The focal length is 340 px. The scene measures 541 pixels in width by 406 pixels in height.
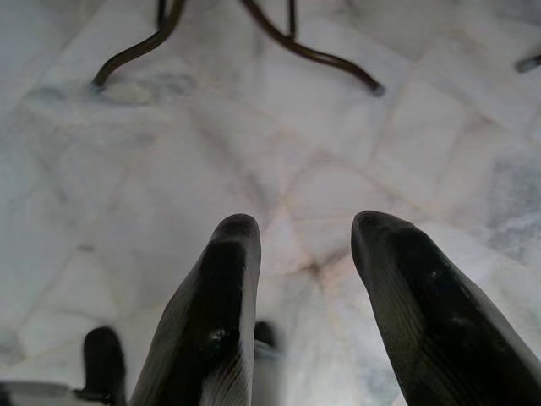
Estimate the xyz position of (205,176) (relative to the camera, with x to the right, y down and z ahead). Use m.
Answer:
(-0.139, -0.053, 0.731)

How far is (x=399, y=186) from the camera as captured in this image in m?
0.711

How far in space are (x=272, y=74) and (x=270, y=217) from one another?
0.355m

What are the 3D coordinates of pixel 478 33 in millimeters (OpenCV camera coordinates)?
(507, -411, 828)

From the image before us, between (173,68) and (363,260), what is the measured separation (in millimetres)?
848

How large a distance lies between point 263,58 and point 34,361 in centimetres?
79.7

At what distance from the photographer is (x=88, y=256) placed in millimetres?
684

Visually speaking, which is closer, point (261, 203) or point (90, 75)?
point (261, 203)

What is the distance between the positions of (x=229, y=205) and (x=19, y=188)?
477 mm

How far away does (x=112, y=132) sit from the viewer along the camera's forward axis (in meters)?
0.791

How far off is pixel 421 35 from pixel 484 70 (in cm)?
17.1

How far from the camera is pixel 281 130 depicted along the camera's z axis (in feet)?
2.489

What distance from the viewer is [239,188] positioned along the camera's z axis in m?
0.716

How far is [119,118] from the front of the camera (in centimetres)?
80.0

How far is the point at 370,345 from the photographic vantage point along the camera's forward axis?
0.630 meters

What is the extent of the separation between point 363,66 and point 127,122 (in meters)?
0.575

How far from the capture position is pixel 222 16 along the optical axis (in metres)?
0.851

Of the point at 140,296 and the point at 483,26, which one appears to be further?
the point at 483,26

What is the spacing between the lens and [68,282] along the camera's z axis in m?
0.673

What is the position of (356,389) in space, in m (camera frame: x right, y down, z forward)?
(0.154, 0.339, 0.613)

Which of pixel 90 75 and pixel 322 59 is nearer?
pixel 322 59
